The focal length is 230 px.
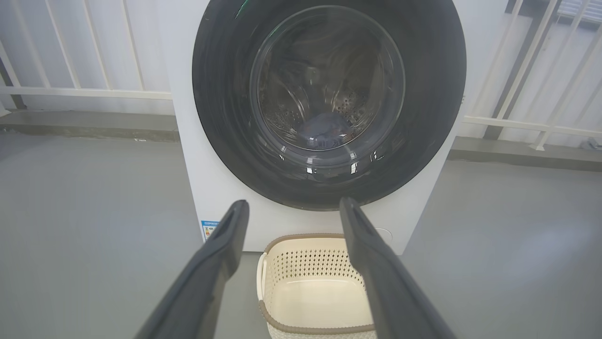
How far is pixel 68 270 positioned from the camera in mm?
566

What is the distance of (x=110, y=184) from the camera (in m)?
0.860

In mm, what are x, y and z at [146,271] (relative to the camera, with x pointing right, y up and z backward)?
(-396, -278, -583)

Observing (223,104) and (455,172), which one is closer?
(223,104)

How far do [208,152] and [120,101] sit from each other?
3.479 ft

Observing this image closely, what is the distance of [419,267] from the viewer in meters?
0.650

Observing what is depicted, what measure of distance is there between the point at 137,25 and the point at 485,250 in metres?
1.590

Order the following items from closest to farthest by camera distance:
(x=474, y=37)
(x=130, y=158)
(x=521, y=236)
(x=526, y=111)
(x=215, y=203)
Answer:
(x=474, y=37) < (x=215, y=203) < (x=521, y=236) < (x=130, y=158) < (x=526, y=111)

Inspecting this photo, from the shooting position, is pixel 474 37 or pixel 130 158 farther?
pixel 130 158

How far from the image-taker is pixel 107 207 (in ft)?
2.523

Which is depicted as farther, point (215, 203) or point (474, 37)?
point (215, 203)

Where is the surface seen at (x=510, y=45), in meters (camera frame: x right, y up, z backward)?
(1.135, 0.642, -1.178)

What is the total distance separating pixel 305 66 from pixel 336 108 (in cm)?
10.4

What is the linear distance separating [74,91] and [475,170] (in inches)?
84.49

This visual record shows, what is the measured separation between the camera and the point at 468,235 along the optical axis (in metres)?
0.780

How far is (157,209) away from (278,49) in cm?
69.2

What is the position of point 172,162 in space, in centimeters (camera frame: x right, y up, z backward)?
(-56.9, 0.7, -102.0)

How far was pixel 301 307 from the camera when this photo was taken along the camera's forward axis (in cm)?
53.0

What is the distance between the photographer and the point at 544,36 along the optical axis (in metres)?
1.129

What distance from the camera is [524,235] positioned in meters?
0.796

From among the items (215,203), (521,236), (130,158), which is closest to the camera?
(215,203)

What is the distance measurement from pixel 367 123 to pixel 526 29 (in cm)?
139.6

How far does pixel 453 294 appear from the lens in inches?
22.94
